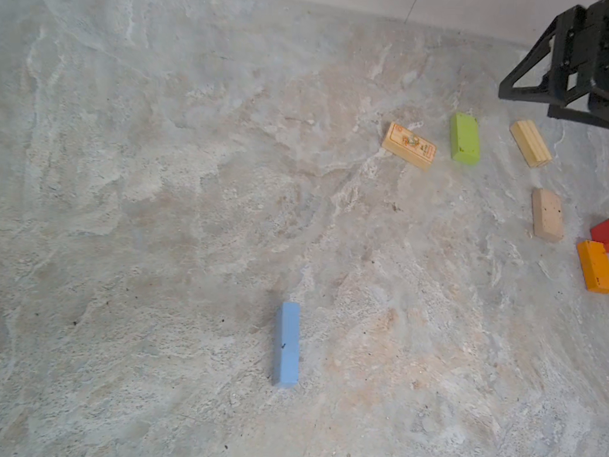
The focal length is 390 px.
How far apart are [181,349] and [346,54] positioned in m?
0.391

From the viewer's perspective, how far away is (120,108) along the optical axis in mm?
392

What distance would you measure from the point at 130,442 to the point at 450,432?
26.4 cm

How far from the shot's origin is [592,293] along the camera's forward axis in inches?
18.01

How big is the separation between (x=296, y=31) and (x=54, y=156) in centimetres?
31.1

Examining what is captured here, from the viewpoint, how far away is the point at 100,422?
27.4 cm

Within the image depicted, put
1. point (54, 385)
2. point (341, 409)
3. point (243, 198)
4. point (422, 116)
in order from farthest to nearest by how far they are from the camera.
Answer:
point (422, 116) → point (243, 198) → point (341, 409) → point (54, 385)

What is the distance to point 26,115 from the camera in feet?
1.189

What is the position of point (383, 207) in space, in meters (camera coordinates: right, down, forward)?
(0.085, -0.019, 0.427)

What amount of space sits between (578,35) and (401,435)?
0.340 m

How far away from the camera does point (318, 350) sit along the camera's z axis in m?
0.339

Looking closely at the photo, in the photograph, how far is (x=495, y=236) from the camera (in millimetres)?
454

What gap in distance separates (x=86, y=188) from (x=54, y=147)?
48 mm

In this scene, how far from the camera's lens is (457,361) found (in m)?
0.370

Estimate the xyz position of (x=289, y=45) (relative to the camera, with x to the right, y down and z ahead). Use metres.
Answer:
(-0.019, -0.205, 0.494)

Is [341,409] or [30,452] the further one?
[341,409]

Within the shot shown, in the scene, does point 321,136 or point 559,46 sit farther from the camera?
point 321,136

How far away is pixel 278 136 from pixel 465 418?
320mm

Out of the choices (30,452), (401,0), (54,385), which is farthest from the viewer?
(401,0)

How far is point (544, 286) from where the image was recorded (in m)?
0.442

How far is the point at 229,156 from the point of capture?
40.2 centimetres

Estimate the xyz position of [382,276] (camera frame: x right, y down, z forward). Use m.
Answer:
(0.078, 0.047, 0.389)

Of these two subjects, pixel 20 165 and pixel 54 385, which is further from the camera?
pixel 20 165
